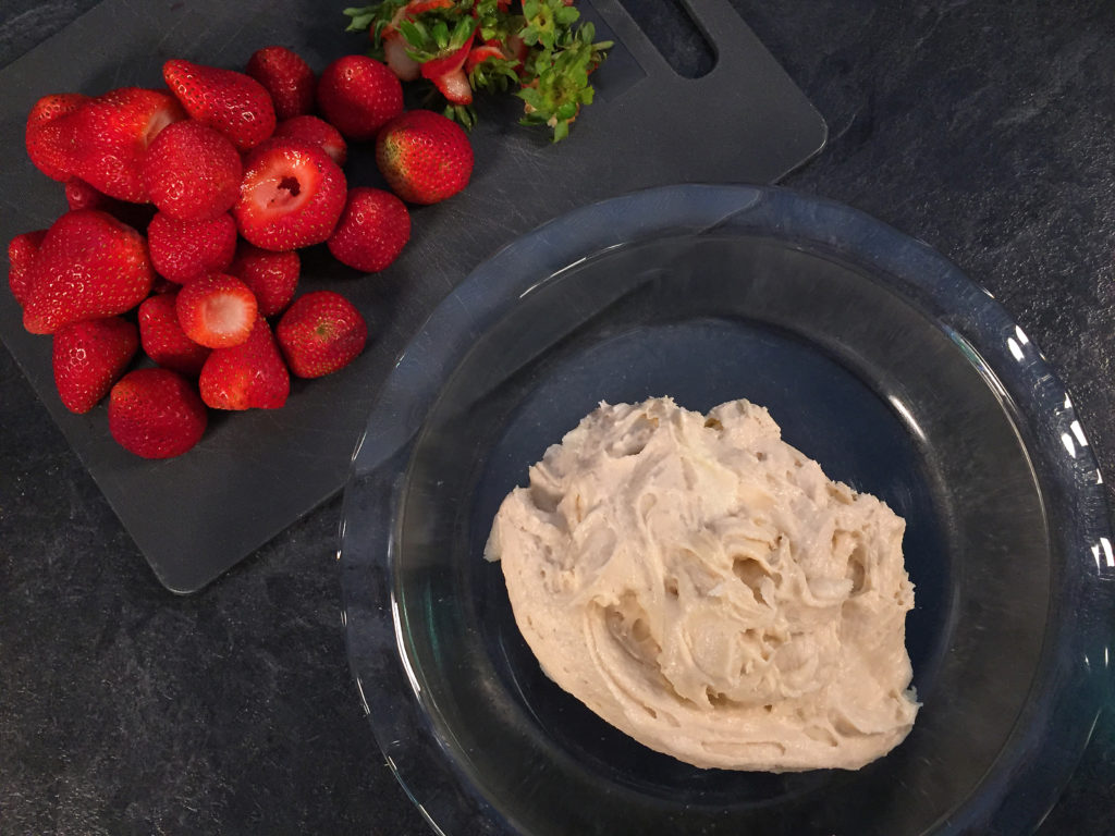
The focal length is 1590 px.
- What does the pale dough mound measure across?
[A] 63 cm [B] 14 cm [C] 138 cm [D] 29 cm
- B
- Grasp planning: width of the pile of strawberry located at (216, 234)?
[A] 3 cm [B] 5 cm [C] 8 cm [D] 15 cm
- D
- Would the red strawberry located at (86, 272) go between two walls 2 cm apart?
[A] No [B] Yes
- A
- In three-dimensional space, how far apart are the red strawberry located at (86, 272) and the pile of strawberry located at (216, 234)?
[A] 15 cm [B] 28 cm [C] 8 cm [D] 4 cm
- D
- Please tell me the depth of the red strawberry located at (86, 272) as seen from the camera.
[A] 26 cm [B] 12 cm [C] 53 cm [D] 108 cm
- C
